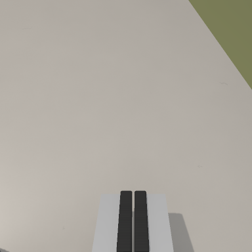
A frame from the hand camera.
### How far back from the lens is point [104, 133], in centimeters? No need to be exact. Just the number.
16

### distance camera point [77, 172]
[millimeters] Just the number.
150

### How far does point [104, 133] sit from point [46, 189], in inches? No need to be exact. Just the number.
2

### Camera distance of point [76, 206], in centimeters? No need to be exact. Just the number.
14

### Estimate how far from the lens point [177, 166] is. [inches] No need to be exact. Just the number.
6

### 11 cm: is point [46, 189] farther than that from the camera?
Yes.

